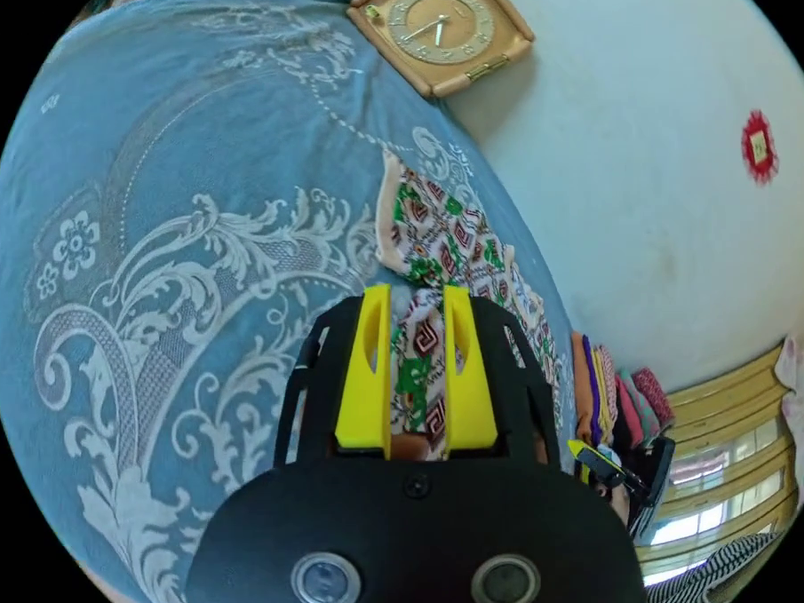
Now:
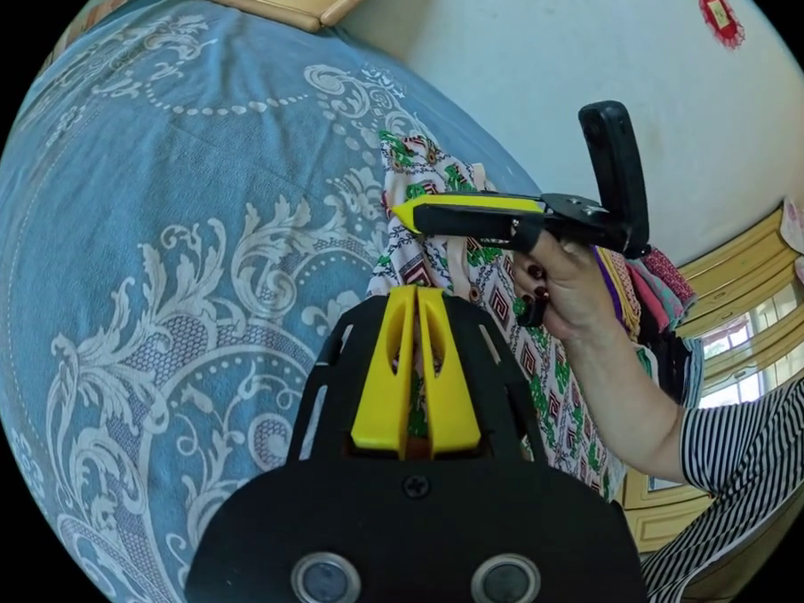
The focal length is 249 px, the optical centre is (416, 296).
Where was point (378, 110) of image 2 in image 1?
[453, 180]
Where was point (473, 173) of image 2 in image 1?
[504, 251]
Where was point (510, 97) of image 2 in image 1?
[553, 201]
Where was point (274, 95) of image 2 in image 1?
[392, 139]
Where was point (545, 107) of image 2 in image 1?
[579, 216]
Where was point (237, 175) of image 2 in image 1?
[363, 182]
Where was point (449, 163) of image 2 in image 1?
[489, 238]
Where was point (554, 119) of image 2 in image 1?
[584, 229]
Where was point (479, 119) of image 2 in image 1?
[522, 212]
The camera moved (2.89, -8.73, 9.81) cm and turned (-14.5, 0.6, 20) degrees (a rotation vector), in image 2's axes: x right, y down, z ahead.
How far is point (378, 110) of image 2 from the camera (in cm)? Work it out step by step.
Match in image 1: (453, 180)
Lens distortion: too large to triangulate
Depth ~ 39.1 cm
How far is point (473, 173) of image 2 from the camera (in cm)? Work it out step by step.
Match in image 1: (504, 251)
Lens distortion: too large to triangulate
Depth ~ 50.7 cm
